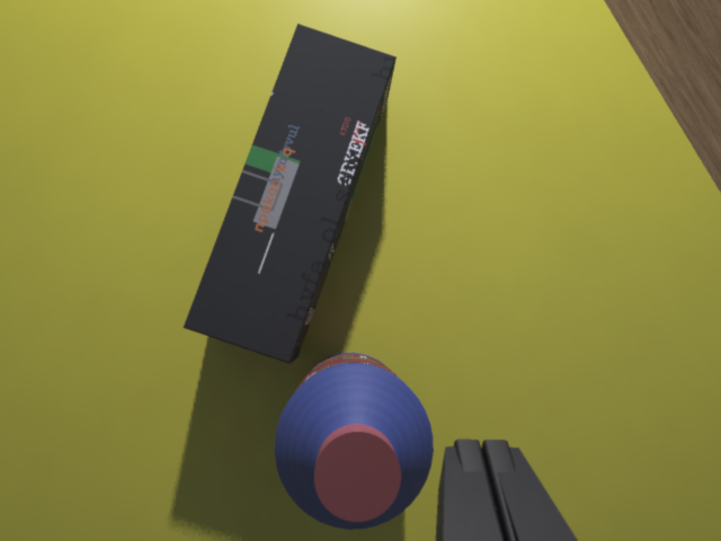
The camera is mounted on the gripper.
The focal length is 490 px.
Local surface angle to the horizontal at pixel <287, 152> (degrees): 0
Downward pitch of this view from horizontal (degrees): 83
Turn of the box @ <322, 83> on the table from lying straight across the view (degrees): 71
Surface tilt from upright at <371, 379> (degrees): 38
